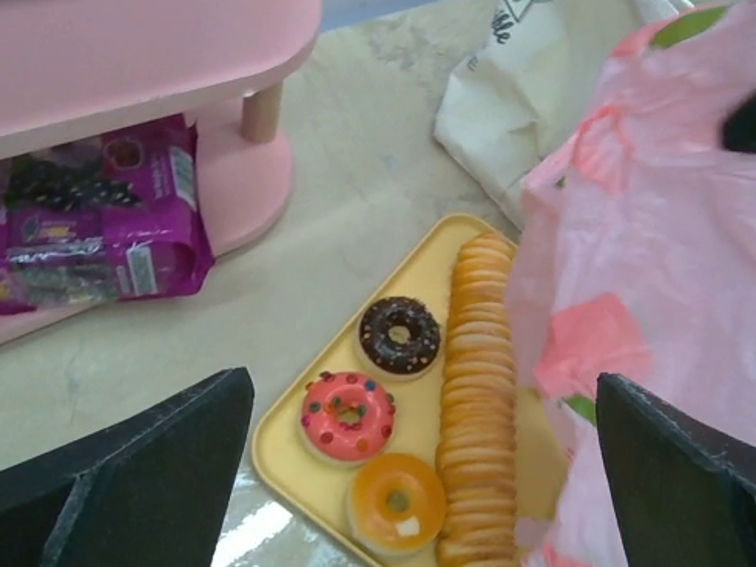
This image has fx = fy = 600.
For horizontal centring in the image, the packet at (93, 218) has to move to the right.
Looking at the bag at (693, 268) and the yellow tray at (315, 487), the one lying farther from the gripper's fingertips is the yellow tray.
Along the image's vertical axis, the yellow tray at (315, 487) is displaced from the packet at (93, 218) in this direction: down.
